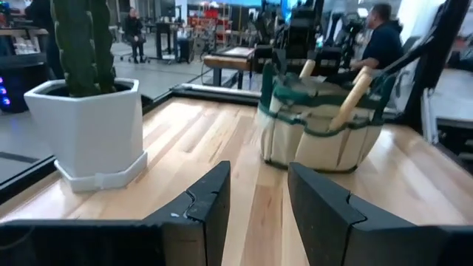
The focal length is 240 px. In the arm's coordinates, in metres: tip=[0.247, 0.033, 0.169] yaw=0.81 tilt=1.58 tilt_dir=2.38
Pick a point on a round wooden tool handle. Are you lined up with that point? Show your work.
Round wooden tool handle: pixel (362, 85)
Where the gripper would land if lowered vertically: below the image
Offset right in the image ≈ 0.172 m
Offset up in the image ≈ 0.257 m
Image right, in the arm's axes = (cos(yaw), sin(yaw)) = (cos(0.81), sin(0.81)) = (0.689, 0.724)
Image up, in the arm's axes = (-sin(yaw), cos(yaw)) = (-0.724, 0.689)
Move = offset right × image right + offset up × image up = 0.172 × (0.689, 0.724) + 0.257 × (-0.724, 0.689) = (-0.068, 0.302) m
New position = tip + move = (0.247, 0.033) + (-0.068, 0.302) = (0.179, 0.335) m
Length of the move = √((-0.068)² + 0.302²) = 0.310 m
Lined up (within 0.02 m)? 0.310 ≥ 0.02, so no
